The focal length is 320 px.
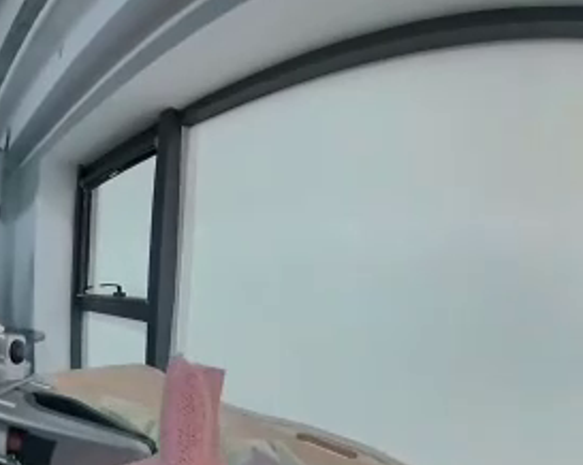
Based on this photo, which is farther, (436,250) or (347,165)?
(347,165)

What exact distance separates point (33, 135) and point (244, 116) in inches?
60.43

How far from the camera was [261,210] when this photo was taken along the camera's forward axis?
3.793 feet

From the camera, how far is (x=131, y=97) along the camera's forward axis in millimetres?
1242

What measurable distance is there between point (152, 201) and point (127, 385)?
2.896ft

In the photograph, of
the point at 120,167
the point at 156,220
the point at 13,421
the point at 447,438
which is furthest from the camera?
the point at 120,167

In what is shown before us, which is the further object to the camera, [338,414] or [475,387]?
[338,414]

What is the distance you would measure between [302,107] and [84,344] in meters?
1.78

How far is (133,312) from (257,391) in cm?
77.5

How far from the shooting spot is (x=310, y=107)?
112.1 cm

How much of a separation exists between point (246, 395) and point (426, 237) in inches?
30.07

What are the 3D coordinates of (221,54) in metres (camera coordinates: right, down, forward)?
(-0.195, -0.597, 1.068)

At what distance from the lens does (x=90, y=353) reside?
5.304 ft

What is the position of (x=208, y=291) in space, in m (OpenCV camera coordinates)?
(-0.320, 0.222, 1.231)

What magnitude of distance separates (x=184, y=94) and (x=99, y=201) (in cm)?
95.1

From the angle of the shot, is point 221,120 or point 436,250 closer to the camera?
point 436,250

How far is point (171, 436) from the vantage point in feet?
0.30

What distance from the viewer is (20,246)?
1.72 m

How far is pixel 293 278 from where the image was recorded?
1.04 meters

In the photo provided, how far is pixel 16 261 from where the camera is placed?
1.75 meters

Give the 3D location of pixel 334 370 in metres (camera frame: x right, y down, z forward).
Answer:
(0.140, 0.387, 0.903)

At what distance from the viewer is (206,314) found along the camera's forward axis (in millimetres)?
1211

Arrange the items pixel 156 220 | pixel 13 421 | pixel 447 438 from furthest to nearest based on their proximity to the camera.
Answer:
pixel 156 220
pixel 447 438
pixel 13 421
